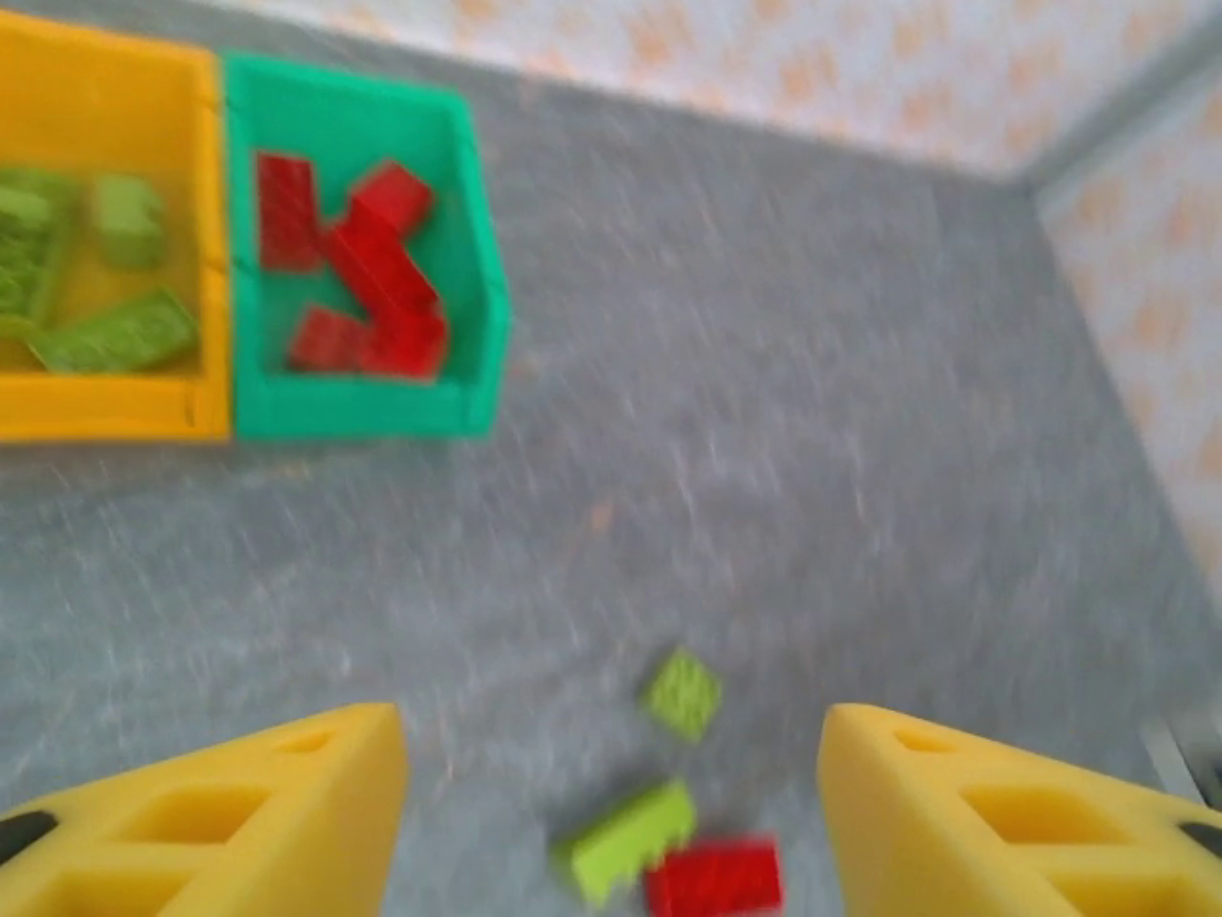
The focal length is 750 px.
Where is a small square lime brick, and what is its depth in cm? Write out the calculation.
Position in the image: (684, 692)
Endpoints: (665, 725), (706, 665)
Apparent size = sqrt((706 - 665)^2 + (725 - 665)^2) = 73 px
Actual size: about 3.8 cm
Depth = focal length * actual size / apparent size = 750 * 3.8 / 73 = 39.0 cm
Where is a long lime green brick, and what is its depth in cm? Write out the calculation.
Position in the image: (631, 841)
Endpoints: (570, 881), (689, 795)
Apparent size = sqrt((689 - 570)^2 + (881 - 795)^2) = 147 px
Actual size: about 6.7 cm
Depth = focal length * actual size / apparent size = 750 * 6.7 / 147 = 34.2 cm
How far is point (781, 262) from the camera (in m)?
0.581
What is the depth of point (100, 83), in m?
0.344
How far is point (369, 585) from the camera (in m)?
0.364
